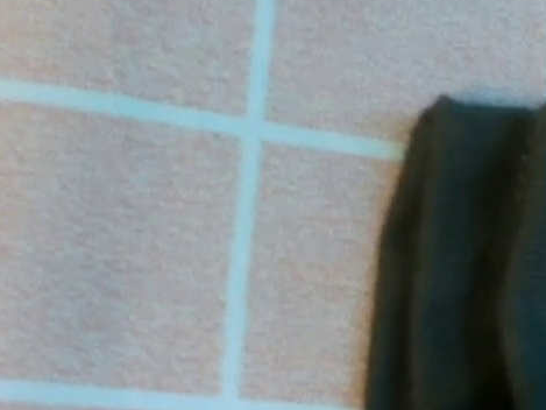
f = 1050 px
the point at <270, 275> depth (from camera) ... 14.4 cm
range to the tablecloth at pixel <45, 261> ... 13.8 cm
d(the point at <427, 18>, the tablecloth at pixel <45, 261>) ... 6.7 cm
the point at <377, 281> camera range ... 14.4 cm
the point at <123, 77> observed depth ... 14.7 cm
